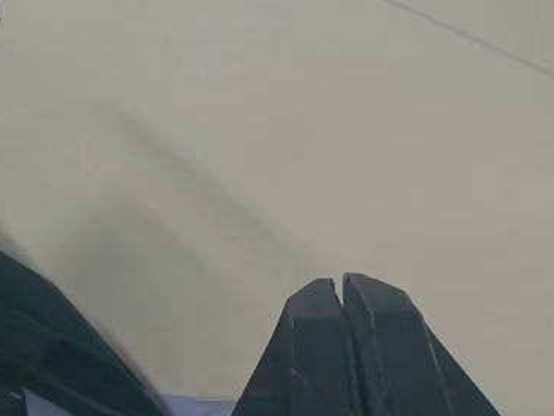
(1) Give me the depth of the surface at (8, 380).
Solution: 11 centimeters
(2) Give me the depth of the surface at (312, 373).
Solution: 7 centimeters
(3) Give me the depth of the surface at (8, 282).
Solution: 12 centimeters
